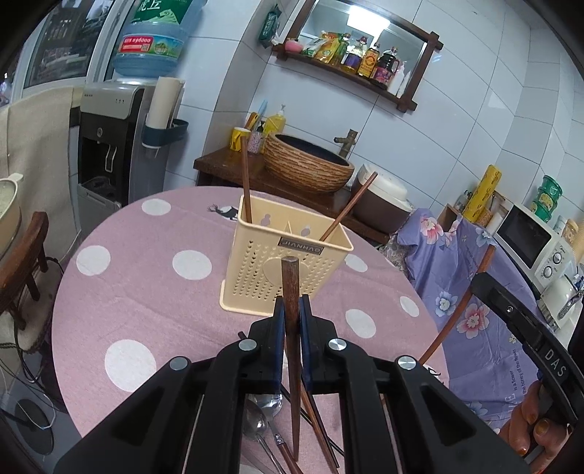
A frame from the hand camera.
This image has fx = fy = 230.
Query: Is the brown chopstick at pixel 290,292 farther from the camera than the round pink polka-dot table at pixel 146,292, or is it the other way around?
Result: The round pink polka-dot table.
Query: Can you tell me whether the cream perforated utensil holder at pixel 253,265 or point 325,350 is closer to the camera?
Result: Point 325,350.
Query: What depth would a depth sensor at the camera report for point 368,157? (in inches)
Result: 42.3 inches.
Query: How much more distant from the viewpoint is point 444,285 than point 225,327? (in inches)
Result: 22.9 inches.
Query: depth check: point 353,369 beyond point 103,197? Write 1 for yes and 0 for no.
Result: 0
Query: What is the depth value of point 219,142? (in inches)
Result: 34.0 inches.
